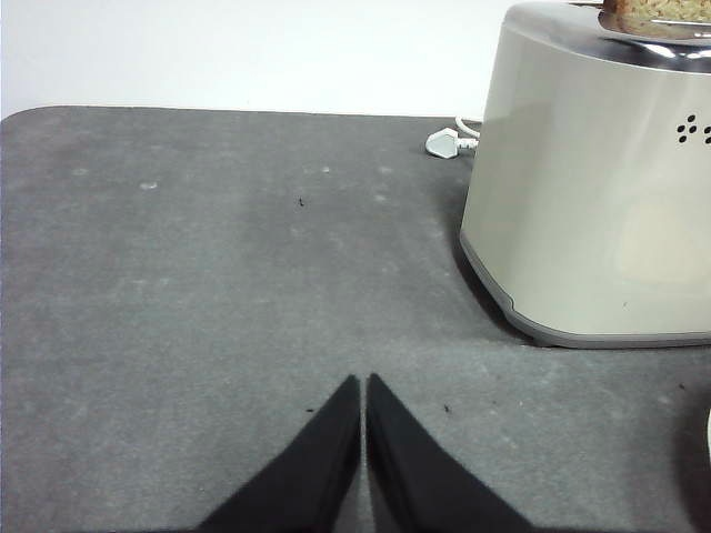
Now determine: the spot at pixel (437, 227) or the spot at pixel (604, 147), which is farther from the camera?
the spot at pixel (437, 227)
What's the camera depth reading for the spot at pixel (137, 221)?
roughly 426 millimetres
How far away from the viewer does the spot at pixel (527, 62) sit?
roughly 273 millimetres
What is the distance between the camera and the spot at pixel (190, 506)?
roughly 220 millimetres
From this vantage point, how far off is the spot at pixel (109, 490)?
roughly 224 millimetres
Please report the distance between the lens and the spot at pixel (67, 434).
roughly 246 millimetres
Let me check the distance from the spot at pixel (109, 490) to the spot at pixel (137, 221).
roughly 256 millimetres
